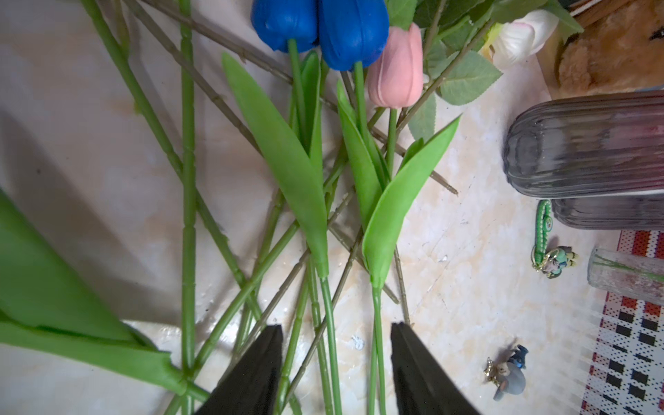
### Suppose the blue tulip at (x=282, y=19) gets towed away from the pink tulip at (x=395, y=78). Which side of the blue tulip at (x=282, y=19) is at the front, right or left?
left

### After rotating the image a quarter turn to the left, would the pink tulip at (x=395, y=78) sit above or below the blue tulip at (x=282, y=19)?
above

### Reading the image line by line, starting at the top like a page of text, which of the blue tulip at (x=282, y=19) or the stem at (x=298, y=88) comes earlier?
the blue tulip

